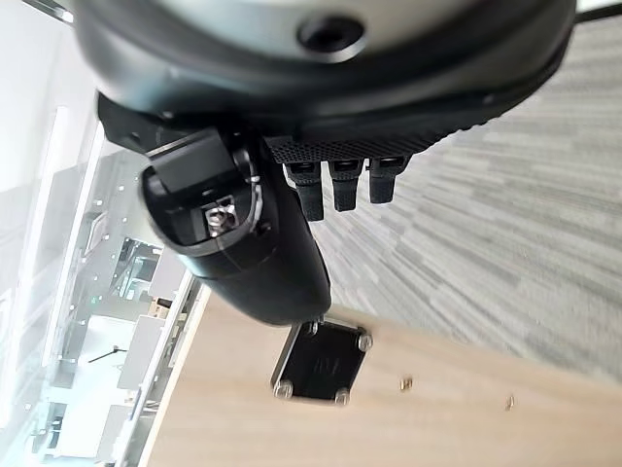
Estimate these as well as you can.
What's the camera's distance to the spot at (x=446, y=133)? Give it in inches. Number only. 2.5
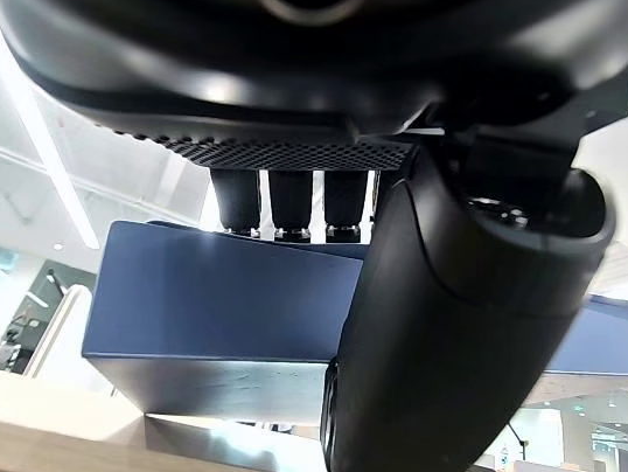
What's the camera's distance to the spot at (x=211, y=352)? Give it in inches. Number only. 4.1
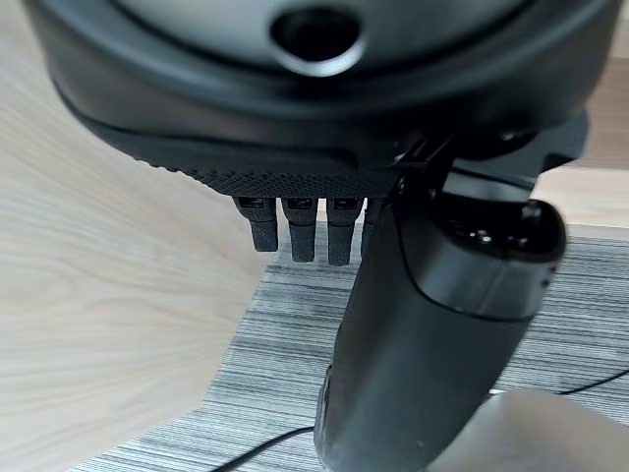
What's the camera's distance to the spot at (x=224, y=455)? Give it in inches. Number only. 21.9
